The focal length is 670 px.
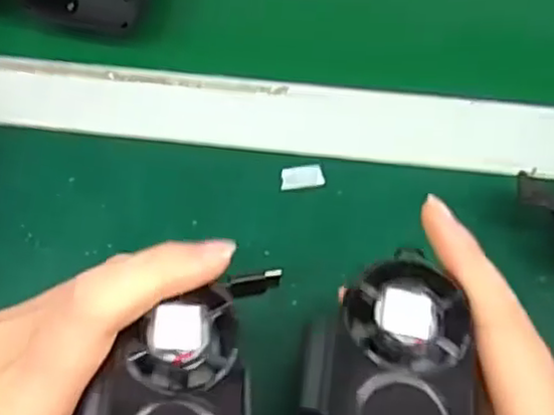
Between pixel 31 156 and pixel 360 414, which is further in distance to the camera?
pixel 31 156

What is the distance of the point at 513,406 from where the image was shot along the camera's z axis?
0.671ft

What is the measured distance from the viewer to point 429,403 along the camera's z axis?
7.62 inches

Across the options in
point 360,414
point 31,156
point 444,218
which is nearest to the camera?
point 360,414

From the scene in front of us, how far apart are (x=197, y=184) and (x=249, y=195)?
0.082 ft

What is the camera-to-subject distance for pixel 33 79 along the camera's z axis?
31.8cm

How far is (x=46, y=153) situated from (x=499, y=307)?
206mm

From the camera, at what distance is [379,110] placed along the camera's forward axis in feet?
1.119

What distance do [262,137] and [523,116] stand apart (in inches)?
4.97

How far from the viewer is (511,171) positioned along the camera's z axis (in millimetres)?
318

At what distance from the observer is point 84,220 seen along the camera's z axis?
0.294 m

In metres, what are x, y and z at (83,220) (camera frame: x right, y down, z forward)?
(-0.089, 0.005, 0.294)

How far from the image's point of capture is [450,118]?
0.339 meters

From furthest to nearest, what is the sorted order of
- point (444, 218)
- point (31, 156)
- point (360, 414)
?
point (31, 156), point (444, 218), point (360, 414)

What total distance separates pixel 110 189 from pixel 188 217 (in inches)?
1.55

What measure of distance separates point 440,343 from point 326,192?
0.128 metres

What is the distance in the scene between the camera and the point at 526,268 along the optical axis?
1.044 feet

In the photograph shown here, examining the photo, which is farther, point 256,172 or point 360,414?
point 256,172

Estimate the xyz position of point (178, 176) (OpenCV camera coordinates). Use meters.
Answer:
(-0.048, -0.015, 0.311)

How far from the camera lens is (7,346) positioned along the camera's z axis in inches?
7.21

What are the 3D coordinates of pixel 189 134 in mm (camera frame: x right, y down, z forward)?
(-44, -37, 323)
